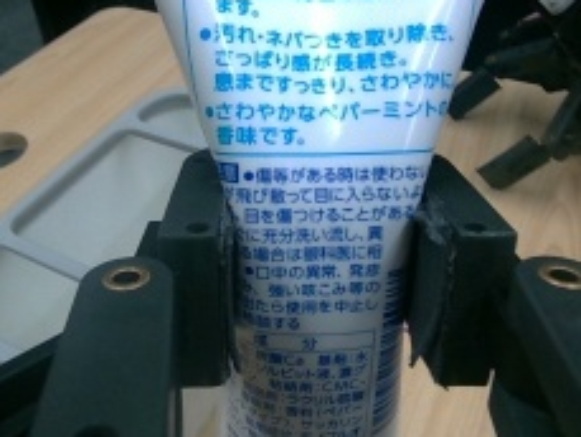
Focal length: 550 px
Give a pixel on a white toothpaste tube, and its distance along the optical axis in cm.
(318, 148), 8 cm
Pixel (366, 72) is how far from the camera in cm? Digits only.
8
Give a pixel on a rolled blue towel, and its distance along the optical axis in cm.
not in view
